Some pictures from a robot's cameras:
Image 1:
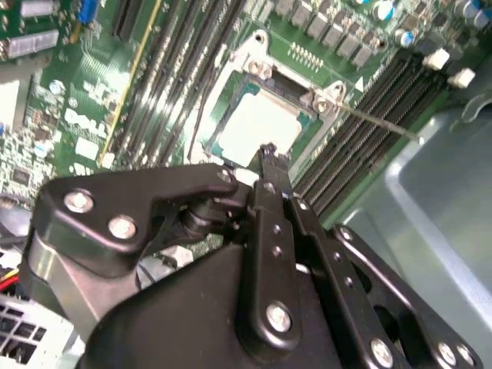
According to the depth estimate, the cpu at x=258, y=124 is 7.4 in from the camera.
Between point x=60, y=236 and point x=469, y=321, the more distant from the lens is point x=469, y=321.
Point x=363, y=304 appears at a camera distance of 3.2 in.
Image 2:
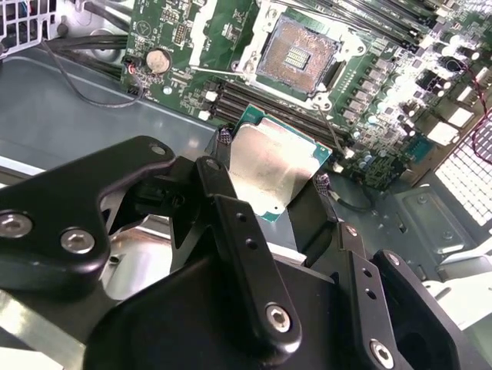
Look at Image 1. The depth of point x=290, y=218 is 4.9 in.
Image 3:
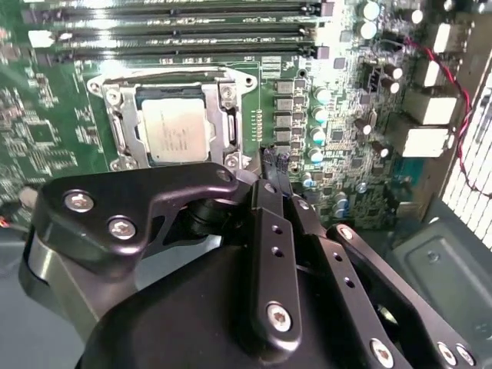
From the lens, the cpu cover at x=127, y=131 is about 7.6 in away.
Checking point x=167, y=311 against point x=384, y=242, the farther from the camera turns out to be point x=384, y=242.
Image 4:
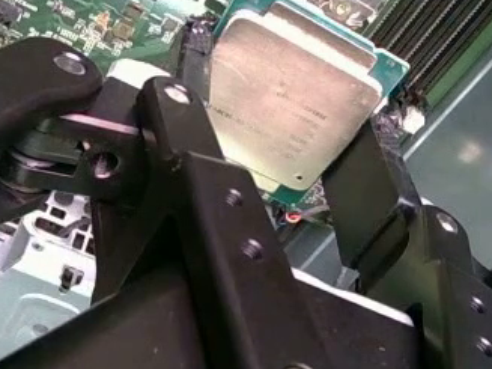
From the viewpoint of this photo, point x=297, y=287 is 3.1 in away.
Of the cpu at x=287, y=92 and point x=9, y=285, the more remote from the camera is point x=9, y=285.
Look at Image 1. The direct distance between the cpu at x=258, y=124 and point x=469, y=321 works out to 5.6 in.
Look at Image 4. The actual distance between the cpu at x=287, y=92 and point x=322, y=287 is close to 2.5 in.
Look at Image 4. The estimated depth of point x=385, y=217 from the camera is 5.2 in.
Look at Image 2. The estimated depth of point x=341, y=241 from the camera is 4.5 in.
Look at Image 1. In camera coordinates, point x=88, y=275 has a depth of 2.6 in.
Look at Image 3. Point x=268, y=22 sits 6.5 in from the camera.
